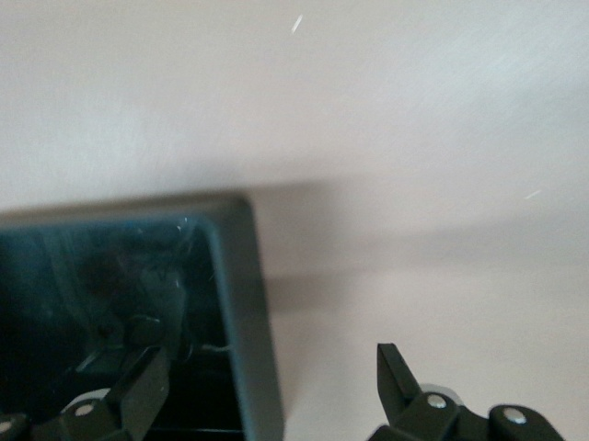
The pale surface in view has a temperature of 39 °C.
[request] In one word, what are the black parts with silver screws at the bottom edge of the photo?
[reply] gripper
[request] How far is the point at <241, 313> to pixel <165, 386>?
[reply] 68mm
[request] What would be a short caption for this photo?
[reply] Gripper above a dark container
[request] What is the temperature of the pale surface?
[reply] 39 °C
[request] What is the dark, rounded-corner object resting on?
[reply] a pale surface
